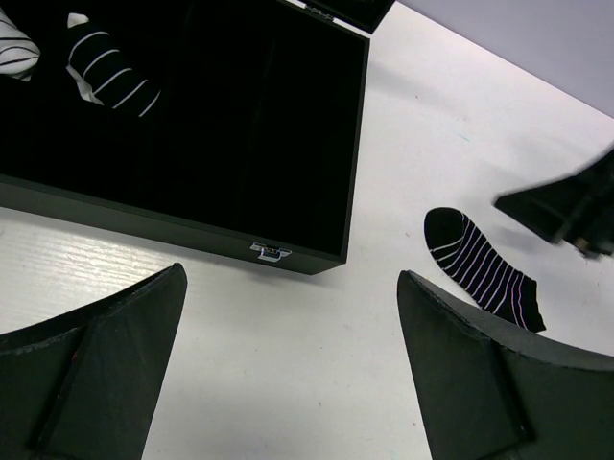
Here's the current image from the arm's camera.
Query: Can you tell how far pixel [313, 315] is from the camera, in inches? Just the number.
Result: 14.6
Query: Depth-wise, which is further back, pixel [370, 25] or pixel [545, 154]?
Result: pixel [545, 154]
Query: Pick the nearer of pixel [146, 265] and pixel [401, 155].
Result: pixel [146, 265]
